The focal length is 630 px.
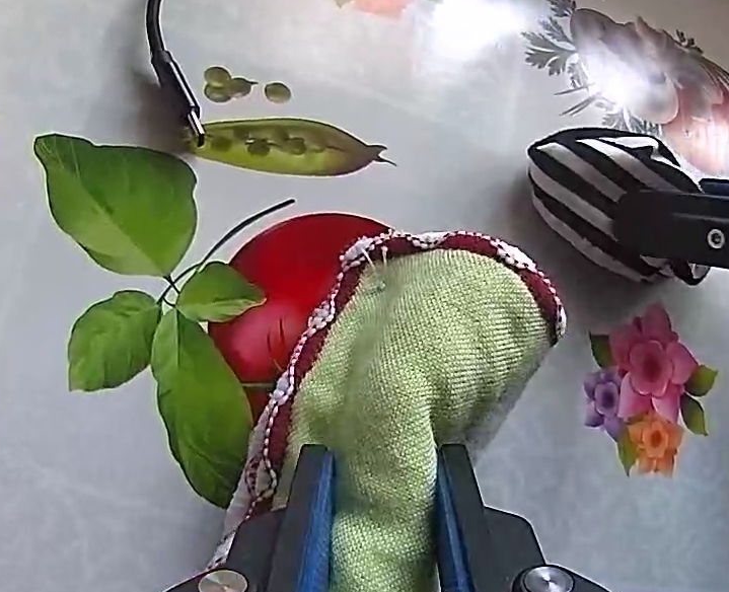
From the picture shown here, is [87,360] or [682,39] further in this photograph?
[682,39]

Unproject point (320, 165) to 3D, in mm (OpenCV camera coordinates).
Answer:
(-12, -37, 174)

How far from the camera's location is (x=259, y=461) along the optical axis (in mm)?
129

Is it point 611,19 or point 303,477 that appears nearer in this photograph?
point 303,477

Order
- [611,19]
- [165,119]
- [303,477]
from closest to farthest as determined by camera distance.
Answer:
[303,477], [165,119], [611,19]

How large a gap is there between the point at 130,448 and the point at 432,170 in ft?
0.380

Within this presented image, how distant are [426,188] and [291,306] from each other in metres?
0.055

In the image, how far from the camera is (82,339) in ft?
0.472

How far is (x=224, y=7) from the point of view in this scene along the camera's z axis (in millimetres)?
177

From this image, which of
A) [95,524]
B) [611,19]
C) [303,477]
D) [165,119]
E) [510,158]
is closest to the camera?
[303,477]

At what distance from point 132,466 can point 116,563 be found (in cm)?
2.5

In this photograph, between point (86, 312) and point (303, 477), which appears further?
point (86, 312)

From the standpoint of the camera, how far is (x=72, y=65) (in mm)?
156

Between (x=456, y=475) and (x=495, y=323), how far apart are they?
33 millimetres

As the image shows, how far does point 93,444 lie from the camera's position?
0.139 meters

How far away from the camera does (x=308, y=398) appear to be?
12.3 cm

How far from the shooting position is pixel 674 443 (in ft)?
0.612

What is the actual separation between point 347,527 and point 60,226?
4.13 inches

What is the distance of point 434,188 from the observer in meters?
0.183

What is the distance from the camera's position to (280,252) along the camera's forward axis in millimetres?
164

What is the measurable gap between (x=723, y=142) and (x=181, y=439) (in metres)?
0.242

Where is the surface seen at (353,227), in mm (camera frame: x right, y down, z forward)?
(-3, -19, 172)

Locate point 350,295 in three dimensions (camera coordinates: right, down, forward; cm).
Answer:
(-0.3, 0.0, 13.4)
